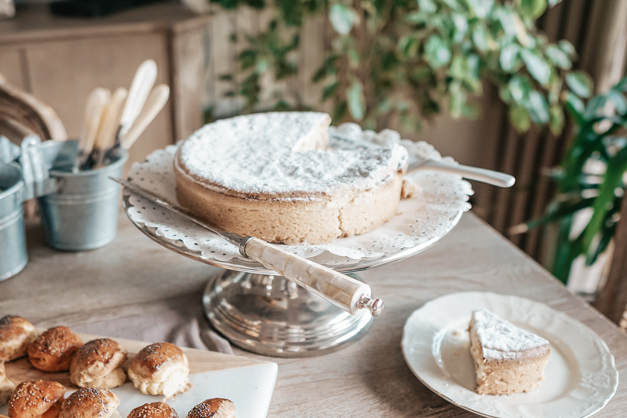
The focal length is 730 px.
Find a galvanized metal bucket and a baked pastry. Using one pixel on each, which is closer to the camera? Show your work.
Galvanized metal bucket: pixel (82, 207), depth ≈ 77.7 cm
Baked pastry: pixel (286, 178), depth ≈ 68.6 cm
Compare the depths: 68.6 < 77.7
Closer to the camera: baked pastry
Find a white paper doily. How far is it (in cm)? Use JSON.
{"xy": [370, 244], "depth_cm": 65.2}
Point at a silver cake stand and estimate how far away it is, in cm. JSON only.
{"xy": [281, 304], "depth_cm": 70.5}
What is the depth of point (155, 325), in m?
0.70
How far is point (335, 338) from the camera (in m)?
0.68
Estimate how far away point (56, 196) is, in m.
0.77
